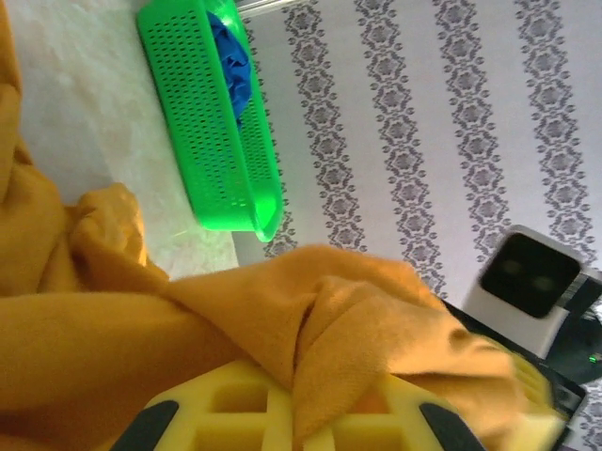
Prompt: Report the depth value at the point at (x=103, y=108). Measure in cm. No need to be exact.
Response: 36

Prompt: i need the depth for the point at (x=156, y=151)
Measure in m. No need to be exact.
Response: 0.45

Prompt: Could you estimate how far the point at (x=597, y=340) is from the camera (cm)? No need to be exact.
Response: 26

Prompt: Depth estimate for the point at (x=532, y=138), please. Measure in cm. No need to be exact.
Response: 66

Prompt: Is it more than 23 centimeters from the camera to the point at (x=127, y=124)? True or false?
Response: true

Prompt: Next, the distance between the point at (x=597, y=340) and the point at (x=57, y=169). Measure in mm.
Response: 424

